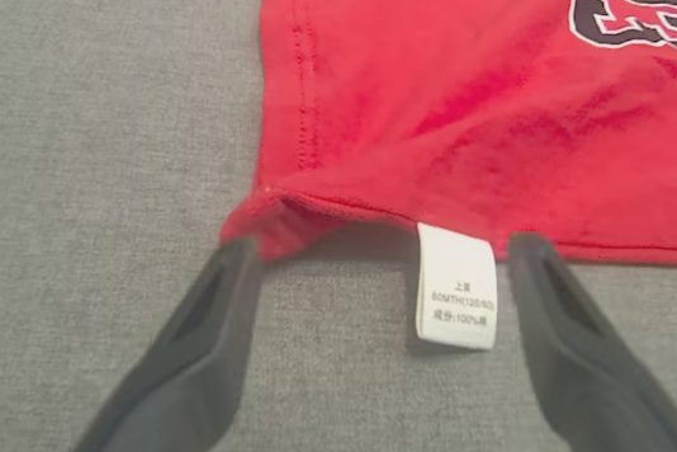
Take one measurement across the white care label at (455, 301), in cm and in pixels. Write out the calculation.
Physical size ≈ 2.9 cm
Edges: (455, 345), (457, 234)
Size in pixels = √((457 − 455)² + (345 − 234)²) = 111 px
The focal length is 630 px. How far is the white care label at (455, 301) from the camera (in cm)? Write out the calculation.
Distance = focal length × physical size ÷ size in pixels = 630 × 2.9 ÷ 111 = 16.5 cm
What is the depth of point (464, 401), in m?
0.161
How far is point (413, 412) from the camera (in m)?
0.157
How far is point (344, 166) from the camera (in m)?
0.166
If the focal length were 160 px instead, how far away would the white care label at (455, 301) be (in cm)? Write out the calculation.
Distance = focal length × physical size ÷ size in pixels = 160 × 2.9 ÷ 111 = 4.2 cm
